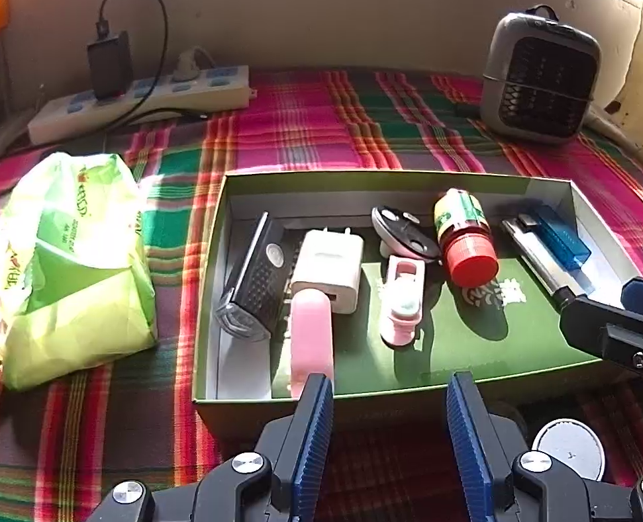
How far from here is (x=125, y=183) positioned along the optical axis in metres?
0.233

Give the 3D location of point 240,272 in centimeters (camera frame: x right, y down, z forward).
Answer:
(-3.8, 0.5, 18.9)

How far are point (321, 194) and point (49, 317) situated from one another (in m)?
0.169

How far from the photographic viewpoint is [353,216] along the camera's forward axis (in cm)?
26.0

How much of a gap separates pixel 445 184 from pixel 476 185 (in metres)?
0.022

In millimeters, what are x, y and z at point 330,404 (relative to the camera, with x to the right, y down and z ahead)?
(2, 42, 114)

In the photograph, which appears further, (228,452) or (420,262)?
(420,262)

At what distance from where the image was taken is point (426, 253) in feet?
0.728

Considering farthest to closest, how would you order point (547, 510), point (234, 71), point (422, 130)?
point (234, 71) > point (422, 130) > point (547, 510)

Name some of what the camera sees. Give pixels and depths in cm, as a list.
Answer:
- white charger [327, 271]: 20.1 cm
- round black fob [400, 230]: 22.5 cm
- red-capped bottle [461, 238]: 21.2 cm
- pink clip [402, 301]: 18.6 cm
- pink case [312, 343]: 16.8 cm
- black remote [251, 290]: 18.5 cm

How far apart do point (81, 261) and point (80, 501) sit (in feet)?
0.344

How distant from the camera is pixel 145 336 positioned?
182 millimetres

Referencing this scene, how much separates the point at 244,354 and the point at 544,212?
216mm

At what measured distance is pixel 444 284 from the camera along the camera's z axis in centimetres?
22.4

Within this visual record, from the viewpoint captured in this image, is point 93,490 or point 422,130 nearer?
point 93,490

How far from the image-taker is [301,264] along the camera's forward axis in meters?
0.205

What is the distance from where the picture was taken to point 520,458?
0.071 meters

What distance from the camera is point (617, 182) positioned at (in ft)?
1.115
